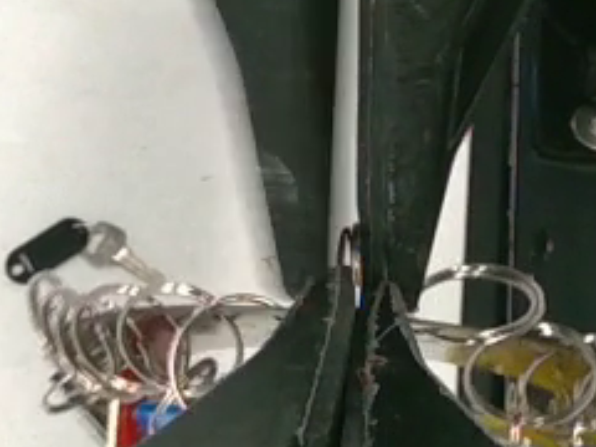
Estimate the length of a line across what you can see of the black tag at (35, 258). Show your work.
Actual size ~ 4.9 cm
Opposite edges: (8, 275), (85, 227)
Size in the image = sqrt((85 - 8)**2 + (275 - 227)**2) = 91 px
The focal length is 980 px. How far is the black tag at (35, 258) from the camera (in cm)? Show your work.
Distance = focal length * actual size / size in the image = 980 * 4.9 / 91 = 52.8 cm
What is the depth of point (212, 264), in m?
0.536
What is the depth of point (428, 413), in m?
0.092
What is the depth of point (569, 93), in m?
0.574
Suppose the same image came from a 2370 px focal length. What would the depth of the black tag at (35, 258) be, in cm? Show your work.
Distance = focal length * actual size / size in the image = 2370 * 4.9 / 91 = 127.6 cm
